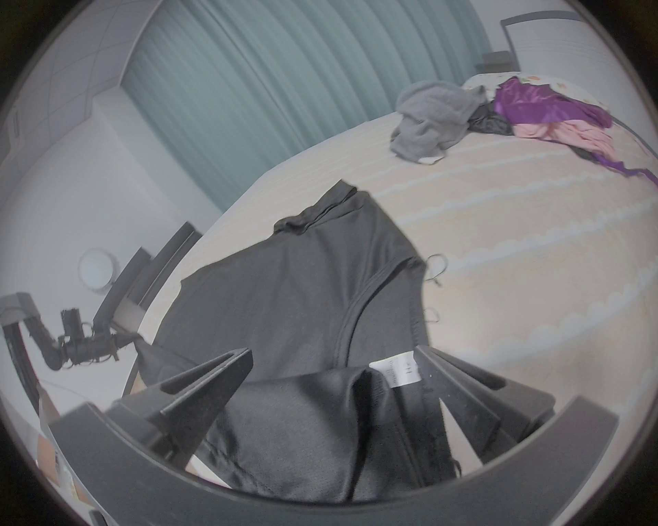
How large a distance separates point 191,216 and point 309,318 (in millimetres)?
2567

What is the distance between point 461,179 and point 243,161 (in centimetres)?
198.0

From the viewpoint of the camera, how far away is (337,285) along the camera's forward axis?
0.567ft

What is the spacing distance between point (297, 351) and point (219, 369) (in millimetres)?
89

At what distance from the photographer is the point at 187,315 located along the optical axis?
0.300 metres

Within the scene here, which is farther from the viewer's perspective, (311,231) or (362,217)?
(311,231)

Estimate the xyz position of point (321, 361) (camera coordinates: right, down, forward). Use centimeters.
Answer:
(-0.6, 7.7, 12.9)

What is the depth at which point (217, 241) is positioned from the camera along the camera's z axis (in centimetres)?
55.8

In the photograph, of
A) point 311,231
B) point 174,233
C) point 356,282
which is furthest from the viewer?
point 174,233

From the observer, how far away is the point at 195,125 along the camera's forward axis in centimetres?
128.3

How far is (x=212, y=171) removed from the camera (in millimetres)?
1737

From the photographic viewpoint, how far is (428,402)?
79 millimetres

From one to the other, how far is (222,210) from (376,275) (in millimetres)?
2710

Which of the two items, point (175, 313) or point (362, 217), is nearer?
point (362, 217)

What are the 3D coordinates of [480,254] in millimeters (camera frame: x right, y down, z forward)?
(127, -7, 121)

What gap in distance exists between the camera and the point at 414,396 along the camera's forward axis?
0.085 m

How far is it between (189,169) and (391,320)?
276.2 cm

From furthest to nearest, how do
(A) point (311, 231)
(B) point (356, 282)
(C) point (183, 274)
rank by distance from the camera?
(C) point (183, 274) → (A) point (311, 231) → (B) point (356, 282)

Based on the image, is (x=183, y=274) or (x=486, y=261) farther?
(x=183, y=274)

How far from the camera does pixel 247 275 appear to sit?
0.909 ft

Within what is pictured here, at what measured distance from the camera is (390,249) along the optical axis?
0.531ft

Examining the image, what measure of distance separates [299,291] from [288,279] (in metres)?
0.030

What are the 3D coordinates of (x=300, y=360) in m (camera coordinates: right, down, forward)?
(-0.024, 0.082, 0.138)
